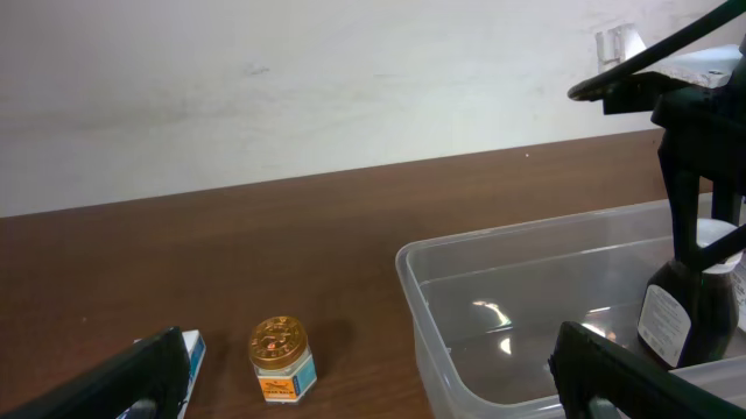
[request] To grab the white cap near (713, 228), should the gripper head right or left in the camera's view?
1. right 2. left
[reply] 1.
[request] On which side of the white cap near (713, 228), left or right as the camera sees it, should a brace go so it doesn't tip when the gripper pushes it sideways?
1. right 2. left
[reply] 1.
